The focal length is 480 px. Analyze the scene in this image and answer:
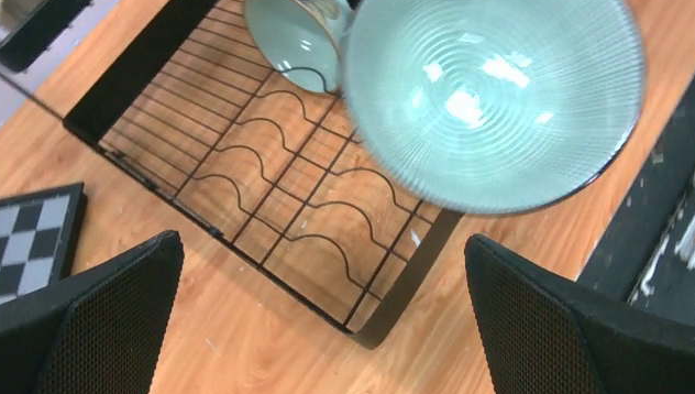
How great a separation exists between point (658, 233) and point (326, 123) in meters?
0.293

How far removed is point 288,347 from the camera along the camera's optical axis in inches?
15.31

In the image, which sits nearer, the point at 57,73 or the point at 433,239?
the point at 433,239

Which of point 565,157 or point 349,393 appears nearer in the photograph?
point 565,157

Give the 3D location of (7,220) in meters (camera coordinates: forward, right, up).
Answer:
(0.518, -0.388, -0.027)

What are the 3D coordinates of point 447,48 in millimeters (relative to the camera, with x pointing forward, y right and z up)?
(208, 43, 65)

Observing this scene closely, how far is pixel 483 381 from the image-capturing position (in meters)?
0.340

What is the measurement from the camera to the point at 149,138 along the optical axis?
538 millimetres

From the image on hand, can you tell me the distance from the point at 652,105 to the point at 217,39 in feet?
1.526

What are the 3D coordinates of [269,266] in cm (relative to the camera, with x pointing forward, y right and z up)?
(42.5, -7.0, -6.2)

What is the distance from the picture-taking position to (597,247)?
1.181 ft

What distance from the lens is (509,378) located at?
4.52 inches

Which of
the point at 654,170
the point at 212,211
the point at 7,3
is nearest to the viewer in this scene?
the point at 7,3

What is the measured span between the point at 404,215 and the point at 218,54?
31.7cm

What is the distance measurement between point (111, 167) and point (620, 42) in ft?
1.698

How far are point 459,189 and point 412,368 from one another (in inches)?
8.51

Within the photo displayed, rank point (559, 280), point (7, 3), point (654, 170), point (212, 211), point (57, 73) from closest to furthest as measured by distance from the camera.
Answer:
1. point (559, 280)
2. point (7, 3)
3. point (654, 170)
4. point (212, 211)
5. point (57, 73)

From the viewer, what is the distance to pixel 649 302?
333mm

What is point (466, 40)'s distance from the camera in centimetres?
20.7

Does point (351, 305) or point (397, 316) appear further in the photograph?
point (351, 305)

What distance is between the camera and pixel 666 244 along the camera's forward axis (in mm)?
346

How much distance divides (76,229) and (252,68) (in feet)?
0.858

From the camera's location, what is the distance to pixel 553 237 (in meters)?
0.370
